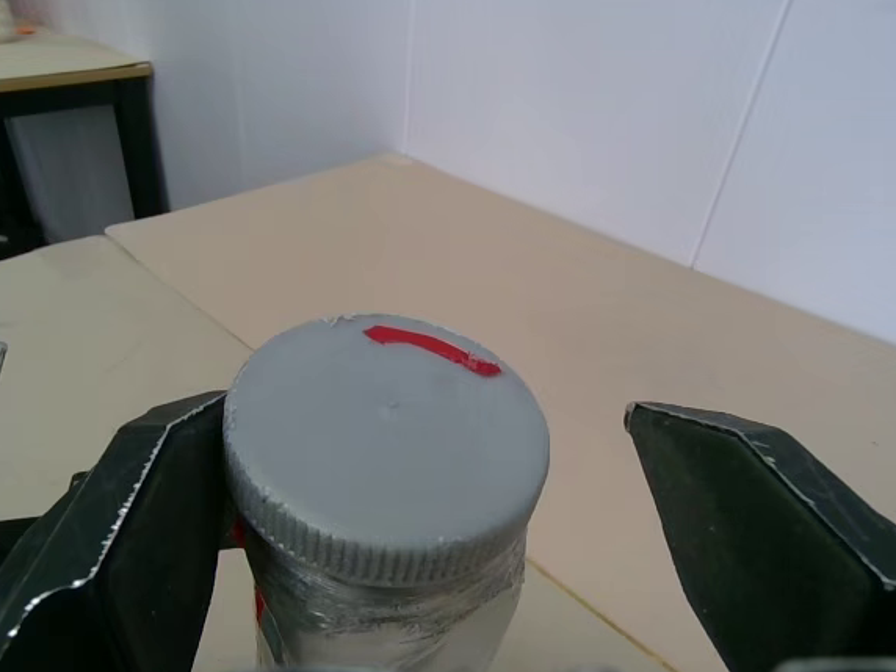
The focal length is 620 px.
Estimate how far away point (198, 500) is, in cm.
7.6
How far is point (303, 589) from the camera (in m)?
0.073
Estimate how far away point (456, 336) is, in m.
0.094
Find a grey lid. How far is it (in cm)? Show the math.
Location: (390, 461)
Edge pixels: (226, 450), (547, 450)
Size in pixels = 547 - 226 = 321 px
True size ≈ 4.2 cm
Distance = focal length · true size / size in pixels = 620 · 4.2 / 321 = 8.1 cm
